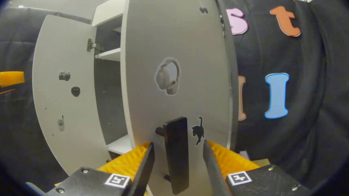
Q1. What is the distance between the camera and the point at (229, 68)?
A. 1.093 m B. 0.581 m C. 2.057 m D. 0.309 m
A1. D

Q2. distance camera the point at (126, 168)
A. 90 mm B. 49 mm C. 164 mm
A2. A

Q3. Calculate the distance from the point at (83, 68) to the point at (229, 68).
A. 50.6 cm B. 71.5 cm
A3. A

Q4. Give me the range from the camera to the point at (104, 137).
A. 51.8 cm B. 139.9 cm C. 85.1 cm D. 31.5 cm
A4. A

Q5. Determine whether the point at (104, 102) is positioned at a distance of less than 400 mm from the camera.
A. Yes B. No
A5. B

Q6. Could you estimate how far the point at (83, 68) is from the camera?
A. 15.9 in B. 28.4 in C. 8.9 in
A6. A

